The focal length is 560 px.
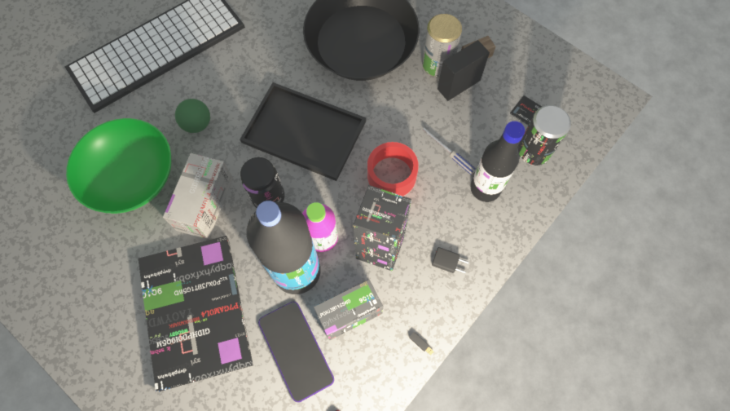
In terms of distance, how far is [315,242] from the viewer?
0.982m

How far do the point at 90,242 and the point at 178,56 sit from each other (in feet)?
1.369

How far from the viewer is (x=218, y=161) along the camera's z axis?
101.8cm

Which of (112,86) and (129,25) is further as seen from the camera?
(129,25)

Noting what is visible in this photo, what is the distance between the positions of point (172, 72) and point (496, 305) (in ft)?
3.825

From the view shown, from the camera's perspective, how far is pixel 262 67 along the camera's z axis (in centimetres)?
117.9

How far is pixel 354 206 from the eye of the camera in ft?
3.502

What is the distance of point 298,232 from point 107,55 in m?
0.689

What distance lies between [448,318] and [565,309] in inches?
35.92

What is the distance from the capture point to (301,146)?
1110 millimetres

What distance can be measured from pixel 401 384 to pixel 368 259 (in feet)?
0.719

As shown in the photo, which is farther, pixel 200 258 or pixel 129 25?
pixel 129 25

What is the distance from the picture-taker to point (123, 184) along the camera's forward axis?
108.2 centimetres

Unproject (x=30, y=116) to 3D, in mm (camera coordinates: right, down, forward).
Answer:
(-678, -181, 1142)

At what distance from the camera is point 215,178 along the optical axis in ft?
3.302

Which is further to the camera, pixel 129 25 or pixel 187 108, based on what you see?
pixel 129 25

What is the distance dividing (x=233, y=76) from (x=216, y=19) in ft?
0.452

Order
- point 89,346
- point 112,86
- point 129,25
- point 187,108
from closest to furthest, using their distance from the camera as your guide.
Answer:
point 89,346, point 187,108, point 112,86, point 129,25

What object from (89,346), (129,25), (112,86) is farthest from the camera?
(129,25)

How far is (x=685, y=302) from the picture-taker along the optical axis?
5.787 ft

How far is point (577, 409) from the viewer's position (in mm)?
1654

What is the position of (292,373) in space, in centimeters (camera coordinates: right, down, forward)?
(-12.2, 28.3, 95.3)

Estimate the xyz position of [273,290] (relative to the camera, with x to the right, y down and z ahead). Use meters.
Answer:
(-0.165, 0.153, 1.011)
